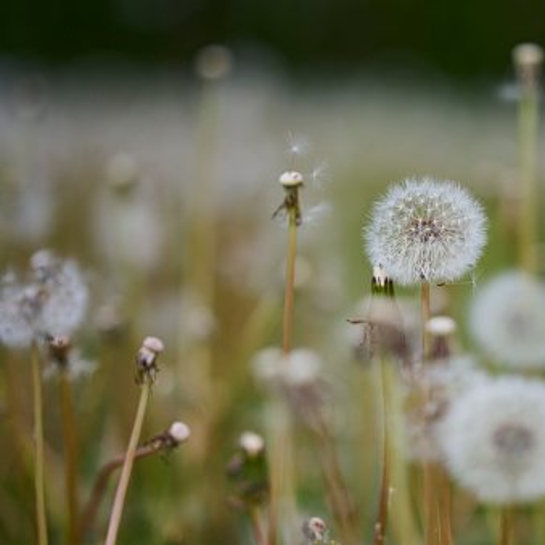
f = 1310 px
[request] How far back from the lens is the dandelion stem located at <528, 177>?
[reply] About 23.7 in.
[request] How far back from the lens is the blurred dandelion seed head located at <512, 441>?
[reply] About 16.6 in.
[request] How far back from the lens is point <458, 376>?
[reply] About 18.0 in.
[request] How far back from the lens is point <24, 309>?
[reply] About 18.0 in.
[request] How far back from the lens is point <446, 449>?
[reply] About 16.6 in.
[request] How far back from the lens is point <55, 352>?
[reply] About 17.8 in.
